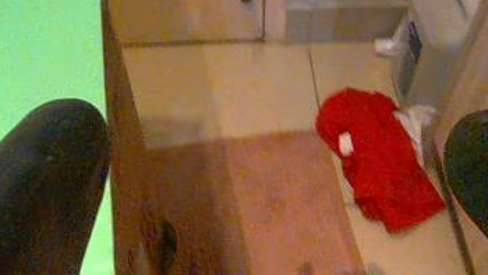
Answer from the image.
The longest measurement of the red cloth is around 0.257 meters.
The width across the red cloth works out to 0.121 meters.
